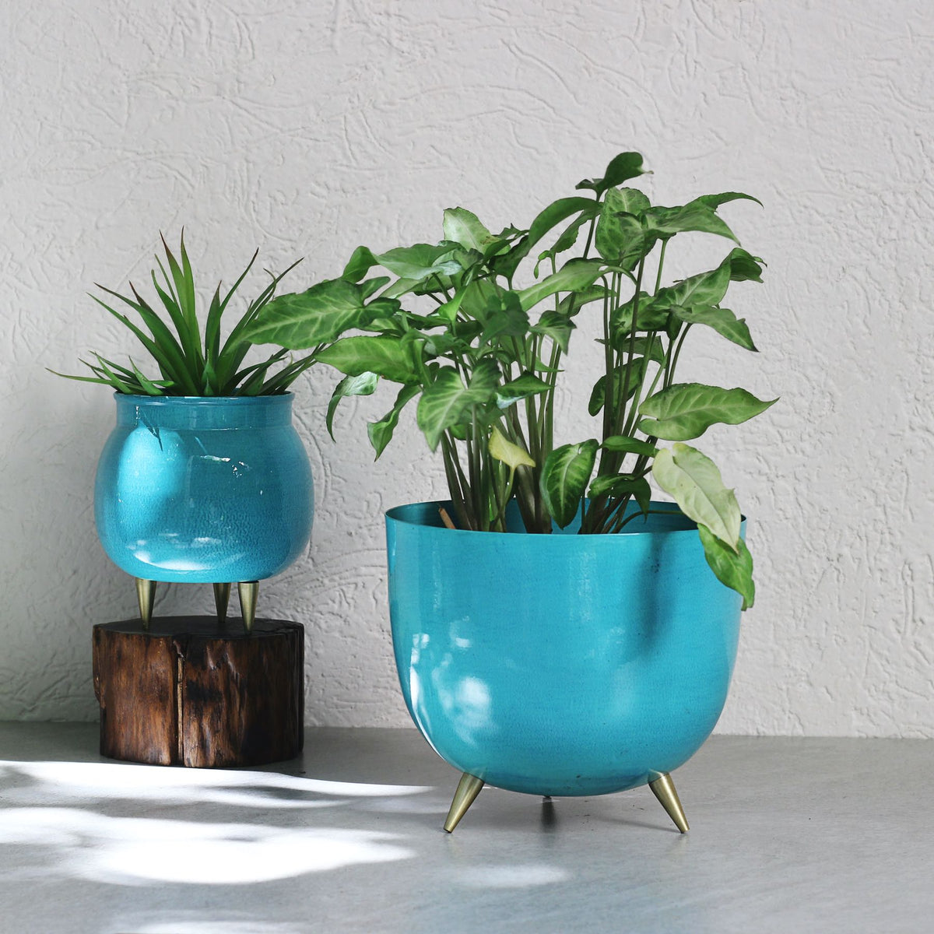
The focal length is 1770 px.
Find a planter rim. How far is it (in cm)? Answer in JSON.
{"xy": [567, 533], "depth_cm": 125.0}
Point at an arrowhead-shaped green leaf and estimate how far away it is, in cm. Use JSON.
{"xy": [696, 410], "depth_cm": 119.7}
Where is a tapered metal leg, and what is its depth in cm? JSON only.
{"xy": [462, 799], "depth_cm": 128.3}
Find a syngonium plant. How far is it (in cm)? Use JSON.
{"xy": [524, 350], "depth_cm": 123.0}
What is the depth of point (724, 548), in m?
1.15
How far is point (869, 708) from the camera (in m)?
1.57
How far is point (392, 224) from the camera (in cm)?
157.3
